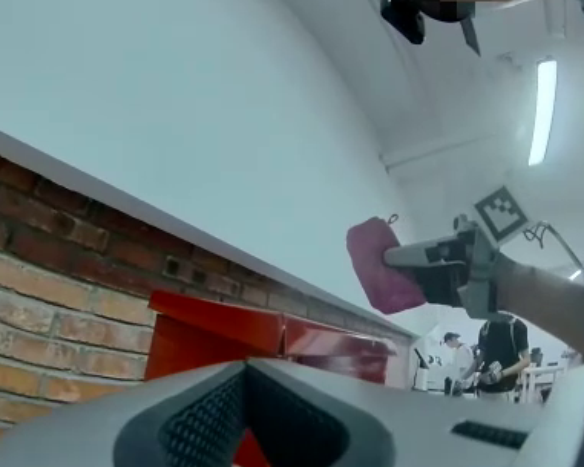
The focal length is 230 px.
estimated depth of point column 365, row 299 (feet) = 4
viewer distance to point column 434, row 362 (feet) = 10
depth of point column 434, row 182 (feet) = 8
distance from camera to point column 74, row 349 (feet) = 1
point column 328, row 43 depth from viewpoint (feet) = 5
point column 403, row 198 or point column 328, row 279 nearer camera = point column 328, row 279
